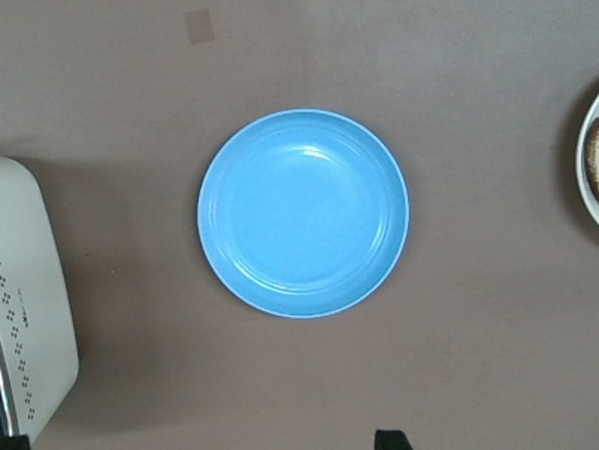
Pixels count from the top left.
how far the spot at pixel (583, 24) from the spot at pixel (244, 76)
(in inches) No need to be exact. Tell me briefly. Straight-line distance, the spot at pixel (583, 24) to the spot at pixel (244, 76): 13 inches.
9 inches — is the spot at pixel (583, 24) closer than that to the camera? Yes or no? No
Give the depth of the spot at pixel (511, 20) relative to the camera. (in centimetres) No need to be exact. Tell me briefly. The depth of the spot at pixel (511, 20) is 56 centimetres.
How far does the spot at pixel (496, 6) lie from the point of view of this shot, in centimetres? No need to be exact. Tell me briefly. Looking through the camera, the spot at pixel (496, 6) is about 56 centimetres away.
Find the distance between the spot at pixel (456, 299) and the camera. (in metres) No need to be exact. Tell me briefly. The spot at pixel (456, 299) is at a depth of 0.60 metres.
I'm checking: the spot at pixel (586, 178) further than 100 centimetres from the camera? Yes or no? No
